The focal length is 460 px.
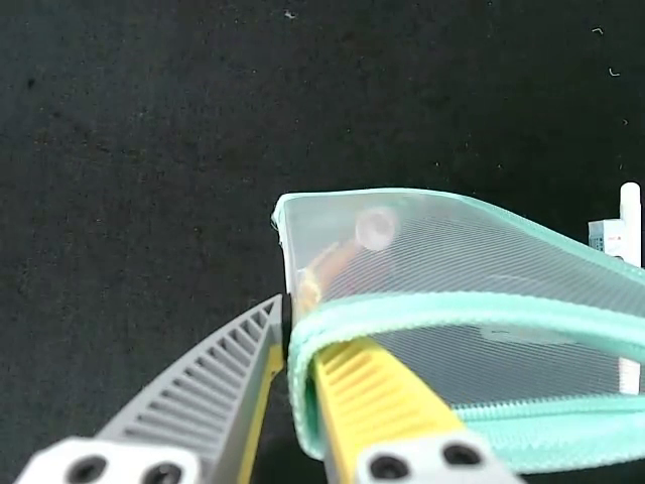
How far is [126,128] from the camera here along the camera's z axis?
28.8 centimetres

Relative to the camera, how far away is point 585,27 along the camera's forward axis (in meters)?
0.317

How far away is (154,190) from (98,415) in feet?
0.466

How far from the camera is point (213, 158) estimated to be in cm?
29.1

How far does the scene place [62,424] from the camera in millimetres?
279

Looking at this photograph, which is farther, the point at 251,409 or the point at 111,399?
the point at 111,399

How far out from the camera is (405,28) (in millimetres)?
306

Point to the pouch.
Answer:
[454,253]

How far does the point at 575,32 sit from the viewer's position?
316 mm

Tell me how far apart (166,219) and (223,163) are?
1.95 inches

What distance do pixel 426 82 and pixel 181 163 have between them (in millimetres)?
169

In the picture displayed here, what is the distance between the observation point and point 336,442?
3.51 inches

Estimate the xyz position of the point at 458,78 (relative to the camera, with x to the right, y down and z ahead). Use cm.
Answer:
(9.8, -10.6, 30.8)

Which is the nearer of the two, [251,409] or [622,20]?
[251,409]

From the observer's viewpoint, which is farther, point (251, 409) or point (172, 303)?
point (172, 303)

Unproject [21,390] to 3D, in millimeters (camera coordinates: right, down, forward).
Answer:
(-175, 93, 278)

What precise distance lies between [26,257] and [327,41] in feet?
0.760

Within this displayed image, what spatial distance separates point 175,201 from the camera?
0.945 feet
